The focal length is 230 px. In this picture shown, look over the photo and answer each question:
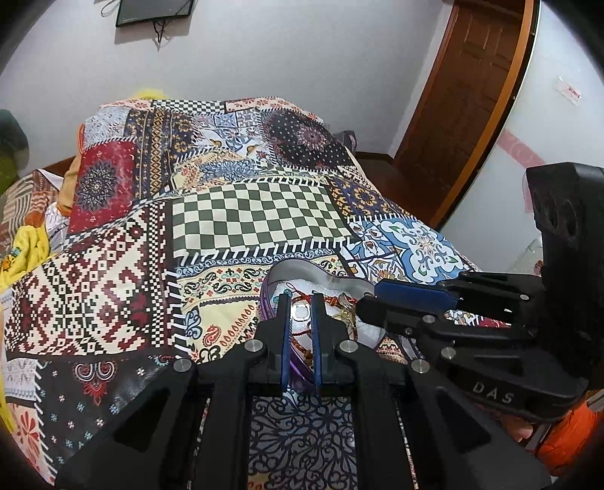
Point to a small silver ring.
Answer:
(301, 311)

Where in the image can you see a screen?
(154, 11)

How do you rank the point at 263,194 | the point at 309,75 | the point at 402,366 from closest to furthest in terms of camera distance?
1. the point at 402,366
2. the point at 263,194
3. the point at 309,75

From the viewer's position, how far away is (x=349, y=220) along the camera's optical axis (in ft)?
1.006

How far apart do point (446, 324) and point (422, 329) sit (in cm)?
1.3

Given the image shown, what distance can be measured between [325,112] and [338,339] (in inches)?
68.64

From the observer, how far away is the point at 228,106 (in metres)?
0.623

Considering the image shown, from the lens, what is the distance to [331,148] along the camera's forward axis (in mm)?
643

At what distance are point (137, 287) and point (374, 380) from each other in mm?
203

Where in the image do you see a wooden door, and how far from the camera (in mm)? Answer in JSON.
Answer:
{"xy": [464, 98], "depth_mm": 1203}

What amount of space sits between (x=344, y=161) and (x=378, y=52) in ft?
4.470

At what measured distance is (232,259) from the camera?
8.11 inches

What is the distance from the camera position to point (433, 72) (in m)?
1.361

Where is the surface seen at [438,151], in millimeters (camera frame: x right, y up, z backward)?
(1116, 749, -1561)

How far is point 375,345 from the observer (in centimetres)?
14.9

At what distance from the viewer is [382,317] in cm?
12.6

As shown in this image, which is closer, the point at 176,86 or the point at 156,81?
the point at 156,81

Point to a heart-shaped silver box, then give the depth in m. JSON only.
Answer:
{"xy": [302, 270], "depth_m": 0.186}

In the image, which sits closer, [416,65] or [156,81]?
[156,81]

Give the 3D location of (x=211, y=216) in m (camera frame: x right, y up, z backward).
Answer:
(-0.092, 0.027, -0.222)

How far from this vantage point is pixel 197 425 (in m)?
0.051
